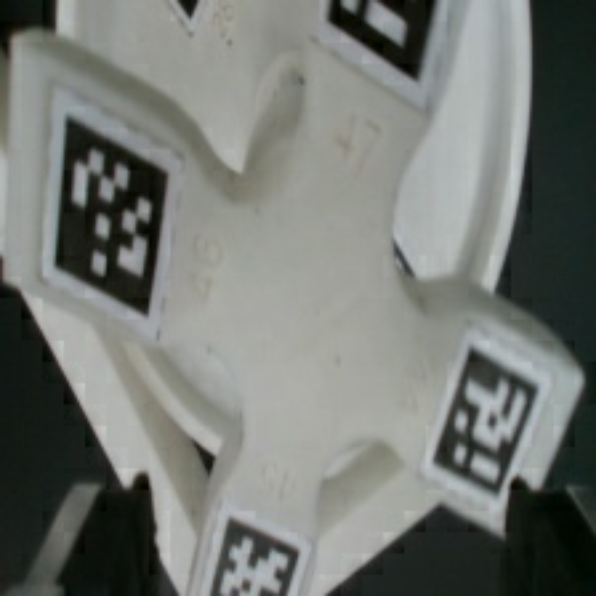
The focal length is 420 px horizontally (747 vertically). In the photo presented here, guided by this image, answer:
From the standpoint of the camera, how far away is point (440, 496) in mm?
111

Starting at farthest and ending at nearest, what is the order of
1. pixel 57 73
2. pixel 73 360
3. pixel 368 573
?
1. pixel 368 573
2. pixel 73 360
3. pixel 57 73

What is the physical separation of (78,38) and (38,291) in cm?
10.7

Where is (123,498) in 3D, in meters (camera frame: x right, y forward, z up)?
(-0.031, 0.074, -0.020)

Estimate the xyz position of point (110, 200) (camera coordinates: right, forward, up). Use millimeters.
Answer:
(-39, 86, 11)

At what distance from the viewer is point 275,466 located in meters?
0.106

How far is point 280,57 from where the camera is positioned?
0.611 ft

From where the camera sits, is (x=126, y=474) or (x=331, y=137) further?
(x=126, y=474)

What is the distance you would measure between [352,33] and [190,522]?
0.569 ft

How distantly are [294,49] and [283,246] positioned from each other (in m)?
0.109

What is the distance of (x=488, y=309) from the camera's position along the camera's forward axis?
0.331 ft

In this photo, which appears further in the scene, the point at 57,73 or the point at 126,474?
the point at 126,474

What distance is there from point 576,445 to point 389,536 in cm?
12.0

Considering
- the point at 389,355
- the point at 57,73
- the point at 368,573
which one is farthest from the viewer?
the point at 368,573

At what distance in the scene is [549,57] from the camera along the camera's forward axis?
0.195 metres

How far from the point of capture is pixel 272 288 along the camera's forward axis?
0.307 feet

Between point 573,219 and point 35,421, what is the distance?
0.289 m

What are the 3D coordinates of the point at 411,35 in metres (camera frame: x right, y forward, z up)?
(0.021, 0.082, 0.028)

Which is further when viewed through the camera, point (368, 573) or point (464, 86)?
point (368, 573)

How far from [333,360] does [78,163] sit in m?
0.059

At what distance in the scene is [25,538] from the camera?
0.246 meters

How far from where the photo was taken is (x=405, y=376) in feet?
0.334

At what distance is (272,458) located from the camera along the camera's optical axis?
10.5cm
